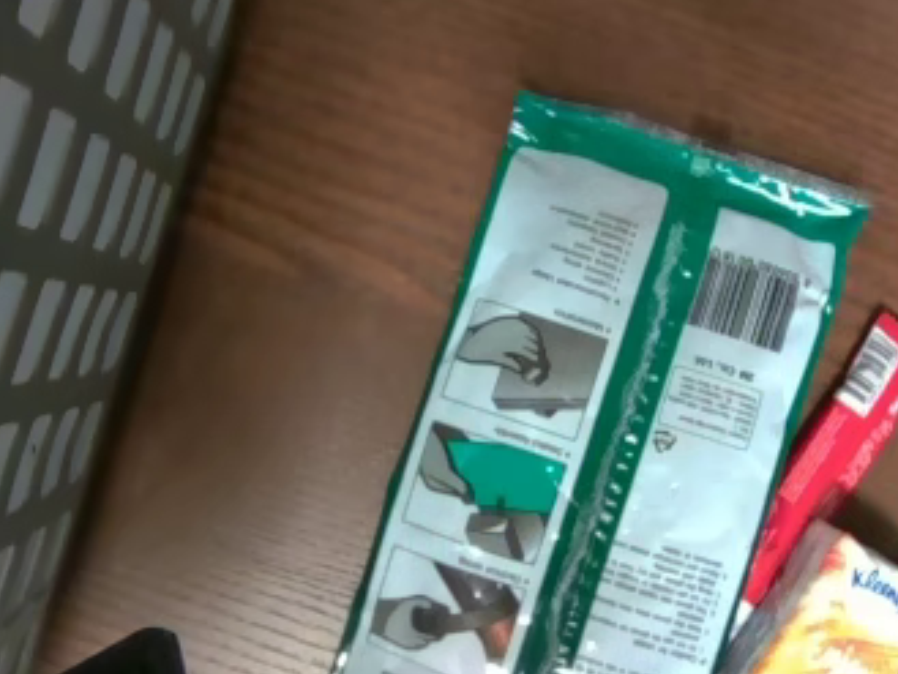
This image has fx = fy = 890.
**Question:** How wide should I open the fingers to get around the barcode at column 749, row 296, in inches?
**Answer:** 1.4

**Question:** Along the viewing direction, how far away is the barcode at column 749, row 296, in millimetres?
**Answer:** 328

